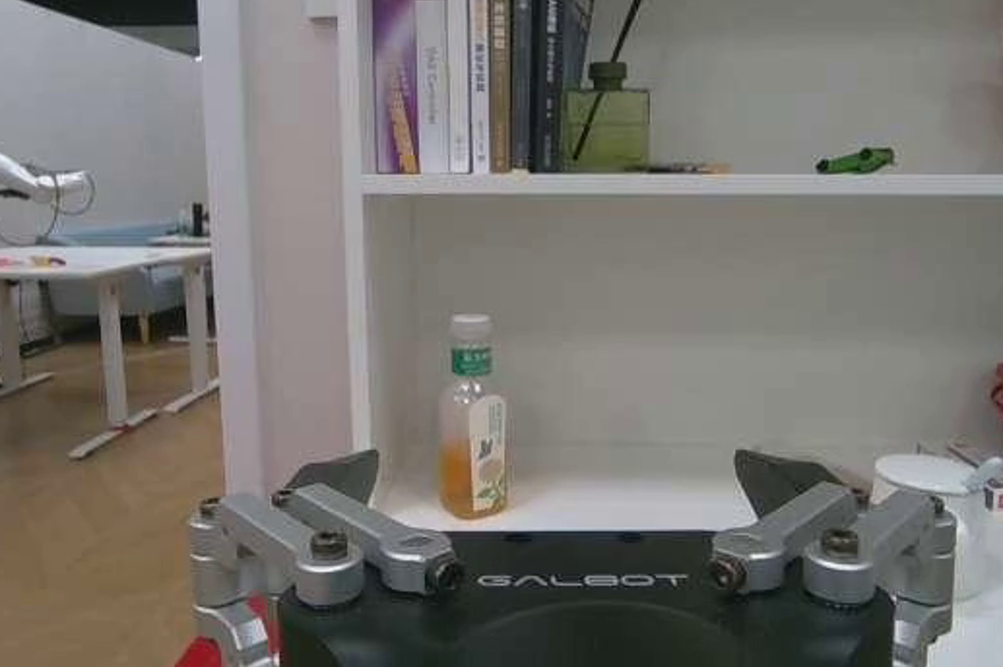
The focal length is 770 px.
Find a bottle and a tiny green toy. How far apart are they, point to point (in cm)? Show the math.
Bottle: at (470, 410), depth: about 75.9 cm
Tiny green toy: at (872, 158), depth: about 81.6 cm
Gap in the image plane: about 50.0 cm
Depth gap = 81.6 - 75.9 = 5.7 cm
Distance = sqrt(gap in the image plane^2 + depth gap^2) = sqrt(50.0^2 + 5.7^2) = 50.3 cm
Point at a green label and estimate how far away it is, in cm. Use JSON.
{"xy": [470, 361], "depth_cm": 76.6}
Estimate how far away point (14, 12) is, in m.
4.453
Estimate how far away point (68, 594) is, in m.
2.034
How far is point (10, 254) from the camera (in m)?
3.460
